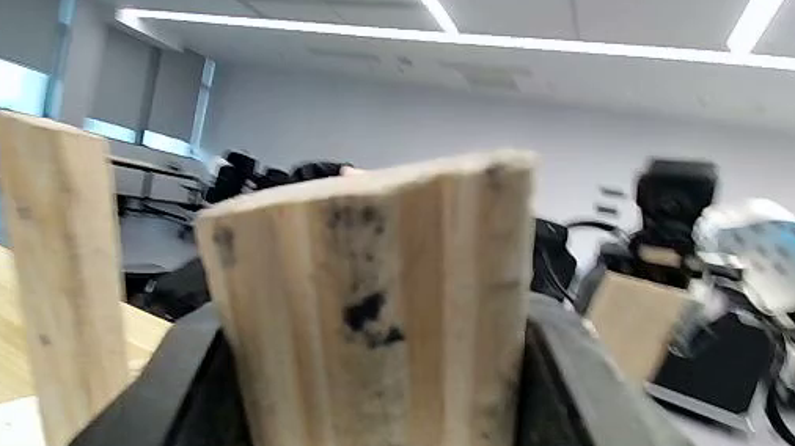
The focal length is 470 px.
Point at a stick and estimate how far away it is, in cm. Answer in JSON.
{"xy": [373, 289], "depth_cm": 6.2}
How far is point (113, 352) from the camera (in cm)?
17.3
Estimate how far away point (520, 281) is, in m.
0.063
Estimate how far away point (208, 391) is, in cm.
6.5
